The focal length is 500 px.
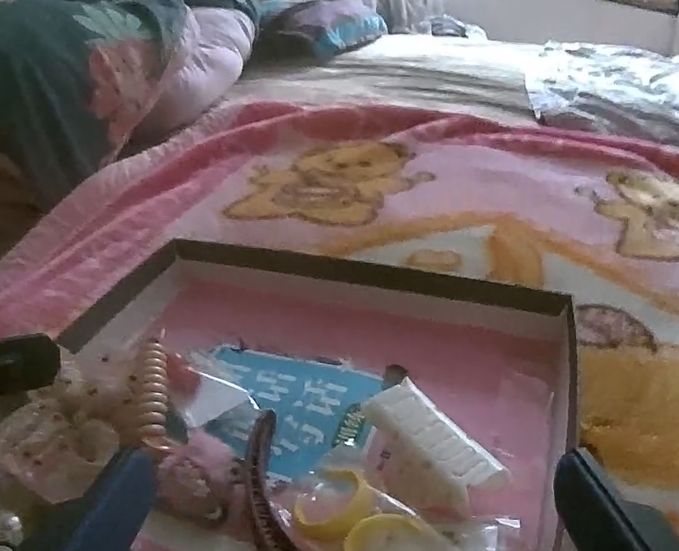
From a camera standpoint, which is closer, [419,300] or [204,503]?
[204,503]

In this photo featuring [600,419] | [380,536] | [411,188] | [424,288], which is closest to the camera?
[380,536]

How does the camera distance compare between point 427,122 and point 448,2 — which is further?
point 448,2

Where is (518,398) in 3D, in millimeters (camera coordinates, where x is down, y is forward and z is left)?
(69, 266, -102)

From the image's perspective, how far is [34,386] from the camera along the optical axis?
15.3cm

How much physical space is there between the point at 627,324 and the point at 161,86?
610 mm

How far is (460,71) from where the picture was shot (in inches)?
41.04

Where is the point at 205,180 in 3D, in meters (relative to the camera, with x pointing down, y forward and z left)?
(-0.114, 0.578, 0.159)

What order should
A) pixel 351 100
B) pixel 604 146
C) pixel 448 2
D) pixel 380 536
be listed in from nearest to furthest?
pixel 380 536 < pixel 604 146 < pixel 351 100 < pixel 448 2

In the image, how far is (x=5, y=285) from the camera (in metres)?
0.432

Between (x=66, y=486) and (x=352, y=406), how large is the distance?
16.2 centimetres

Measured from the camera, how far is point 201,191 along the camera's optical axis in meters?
0.552

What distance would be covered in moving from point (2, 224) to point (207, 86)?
0.420 metres

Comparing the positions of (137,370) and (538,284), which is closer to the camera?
(137,370)

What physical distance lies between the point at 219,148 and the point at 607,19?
250.8 centimetres

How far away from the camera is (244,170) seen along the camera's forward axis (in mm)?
592

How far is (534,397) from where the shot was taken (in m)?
0.266

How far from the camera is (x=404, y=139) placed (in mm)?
620

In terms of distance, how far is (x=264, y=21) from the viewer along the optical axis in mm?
1219

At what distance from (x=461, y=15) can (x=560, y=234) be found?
2.502 meters

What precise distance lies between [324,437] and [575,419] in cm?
12.9

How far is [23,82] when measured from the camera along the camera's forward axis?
1.471 ft

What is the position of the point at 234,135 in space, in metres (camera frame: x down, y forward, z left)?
(-0.190, 0.647, 0.141)
